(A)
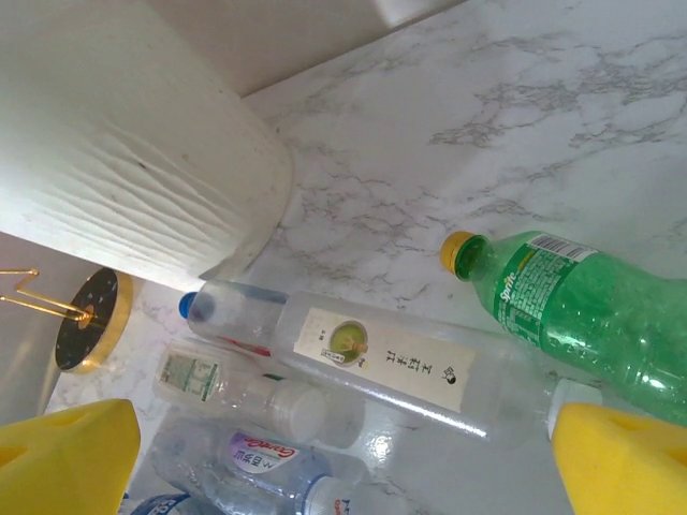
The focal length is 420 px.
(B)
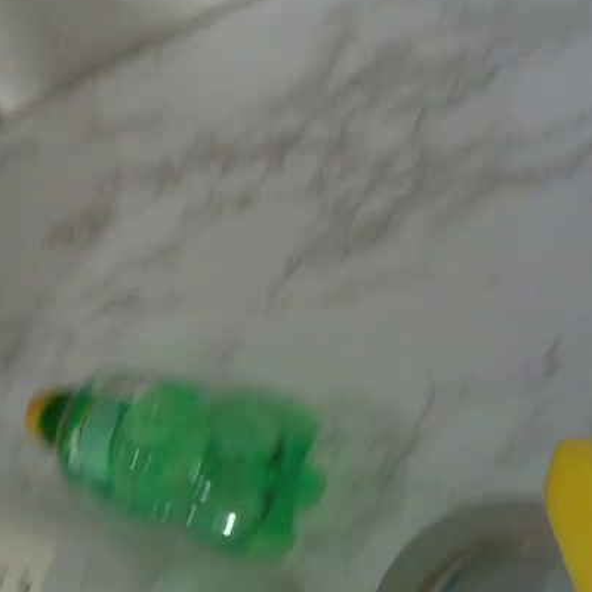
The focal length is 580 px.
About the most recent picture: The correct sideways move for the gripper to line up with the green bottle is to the left.
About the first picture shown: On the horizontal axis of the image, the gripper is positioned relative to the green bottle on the left.
